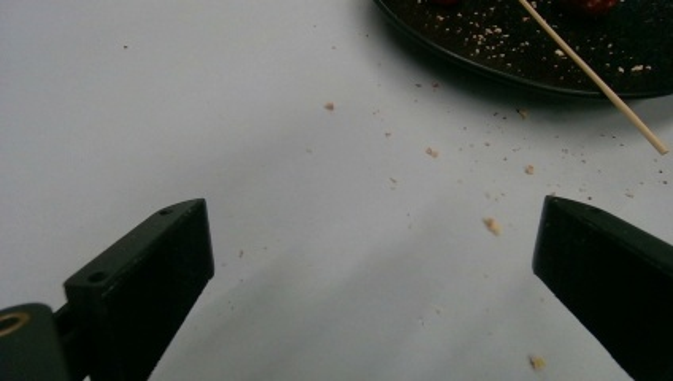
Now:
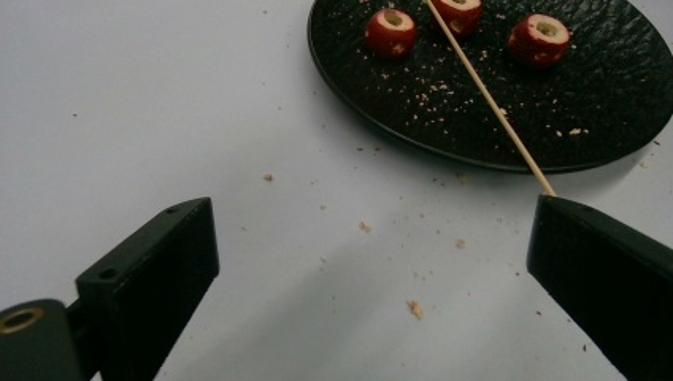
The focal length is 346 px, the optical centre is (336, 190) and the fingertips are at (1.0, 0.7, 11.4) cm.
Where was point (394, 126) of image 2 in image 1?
[460, 53]
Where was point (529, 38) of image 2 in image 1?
out of view
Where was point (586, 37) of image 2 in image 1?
out of view
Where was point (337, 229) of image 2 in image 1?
[404, 154]
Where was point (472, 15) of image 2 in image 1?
out of view
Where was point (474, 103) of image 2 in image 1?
[530, 45]
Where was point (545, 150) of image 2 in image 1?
[611, 81]
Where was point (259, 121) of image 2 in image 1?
[314, 57]
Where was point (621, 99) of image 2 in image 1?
out of view
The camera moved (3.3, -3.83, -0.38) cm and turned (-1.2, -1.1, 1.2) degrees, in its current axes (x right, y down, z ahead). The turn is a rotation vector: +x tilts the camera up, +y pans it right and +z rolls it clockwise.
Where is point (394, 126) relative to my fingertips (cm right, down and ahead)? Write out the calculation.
In image 1: (460, 53)
Lens distortion: small
Corrected for the turn = (460, 53) rotated by (1.2, 1.1, -1.2) degrees = (466, 41)
Parallax in y = 41 - 126 = -85 px
Pixels from centre = 41 - 190 = -149 px
Depth = (focal length * move down - pixels from centre * move ahead) / parallax = (346 * (-3.83) - (-149) * (-0.38)) / (-85) = (-1325.18 - 56.62) / (-85) = -1381.8 / (-85) = 16.3 cm
Right of the camera = (x - centre x) * depth / focal length = (394 - 336) * 16.3 / 346 = 2.7 cm
Down from the camera = (y - centre y) * depth / focal length = (126 - 190) * 16.3 / 346 = -3.0 cm
From the fingertips = (right, down, depth) - fingertips = (2.7, -3.0, 16.3) - (1.0, 0.7, 11.4) = (1.7, -3.7, 4.9) cm
Between the fingers? no
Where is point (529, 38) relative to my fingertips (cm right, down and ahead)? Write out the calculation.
In image 1: out of view, so can't triangulate
Depth by eye: about 19.3 cm
Right of the camera: about 10.9 cm
Down from the camera: about -8.6 cm
From the fingertips = (right, down, depth) - fingertips = (10.9, -8.6, 19.3) - (1.0, 0.7, 11.4) = (9.9, -9.3, 7.9) cm
Between the fingers? no
